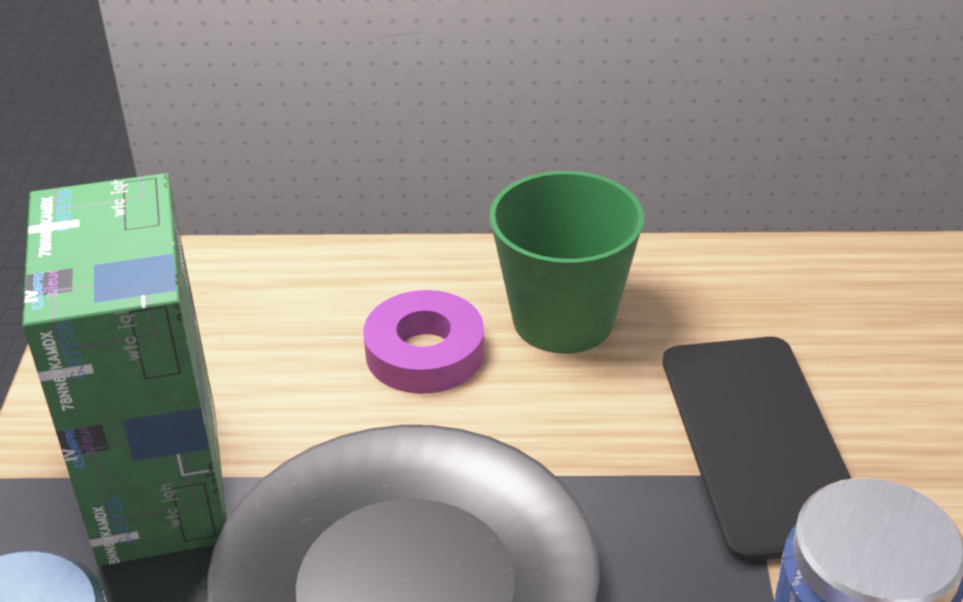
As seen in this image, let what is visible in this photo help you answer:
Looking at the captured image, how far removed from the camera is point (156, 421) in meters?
0.618

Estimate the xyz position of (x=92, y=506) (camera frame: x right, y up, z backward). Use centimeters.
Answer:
(-18.7, -9.8, -64.2)

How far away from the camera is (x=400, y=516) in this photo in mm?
687

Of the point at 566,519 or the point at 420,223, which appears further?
the point at 420,223

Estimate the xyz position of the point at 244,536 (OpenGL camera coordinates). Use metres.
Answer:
(-0.117, -0.117, -0.664)

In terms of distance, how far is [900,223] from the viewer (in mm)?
1103

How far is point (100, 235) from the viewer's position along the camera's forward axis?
2.014 ft

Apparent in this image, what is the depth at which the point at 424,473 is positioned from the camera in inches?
27.64

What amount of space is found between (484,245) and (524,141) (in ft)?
0.687

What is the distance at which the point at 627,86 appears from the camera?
1.022 meters

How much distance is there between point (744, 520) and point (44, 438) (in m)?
0.382

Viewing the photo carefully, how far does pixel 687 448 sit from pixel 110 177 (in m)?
1.945

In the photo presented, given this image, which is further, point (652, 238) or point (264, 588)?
point (652, 238)

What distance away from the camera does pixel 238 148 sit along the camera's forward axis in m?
1.062

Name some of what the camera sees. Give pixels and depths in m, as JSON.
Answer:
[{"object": "box", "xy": [124, 366], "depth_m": 0.593}, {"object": "cup", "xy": [565, 229], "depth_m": 0.810}]

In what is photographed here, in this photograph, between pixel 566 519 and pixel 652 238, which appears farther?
pixel 652 238

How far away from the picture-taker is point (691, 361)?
2.517ft

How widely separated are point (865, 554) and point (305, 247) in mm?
447
